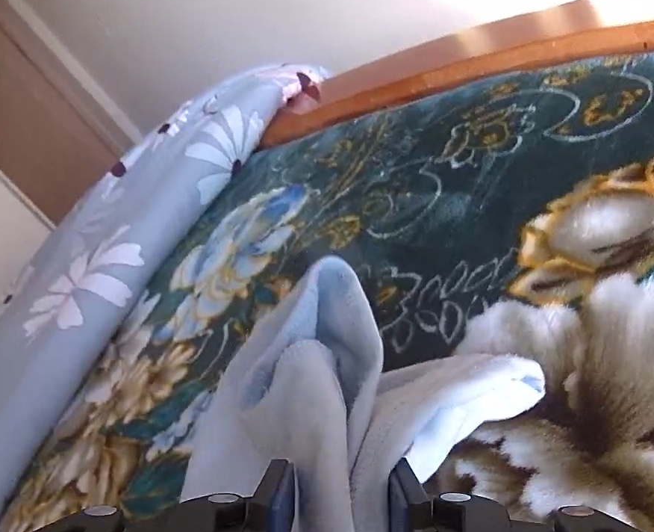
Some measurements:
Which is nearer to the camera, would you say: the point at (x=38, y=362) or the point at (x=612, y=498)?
the point at (x=612, y=498)

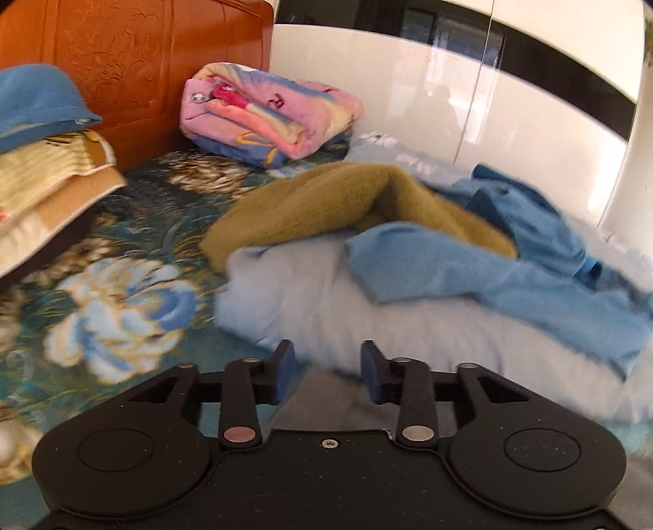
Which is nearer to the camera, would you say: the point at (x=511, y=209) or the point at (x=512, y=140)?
the point at (x=511, y=209)

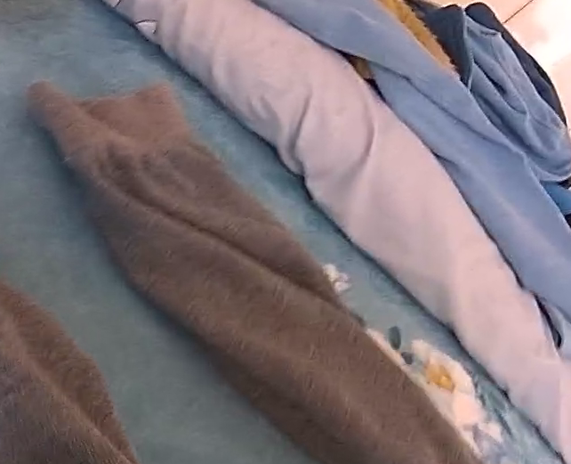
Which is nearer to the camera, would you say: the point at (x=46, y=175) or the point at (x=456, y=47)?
the point at (x=46, y=175)

